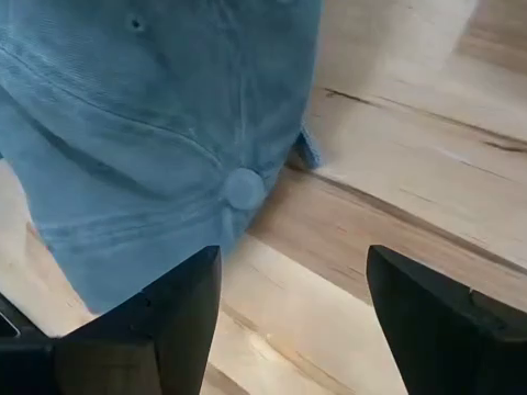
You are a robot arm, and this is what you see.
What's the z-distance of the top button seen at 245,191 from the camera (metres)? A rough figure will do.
Approximately 0.14 metres.
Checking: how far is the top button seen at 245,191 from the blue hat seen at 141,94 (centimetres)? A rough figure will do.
Estimated: 5 centimetres.
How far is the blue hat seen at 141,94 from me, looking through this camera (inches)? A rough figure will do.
Estimated at 5 inches.
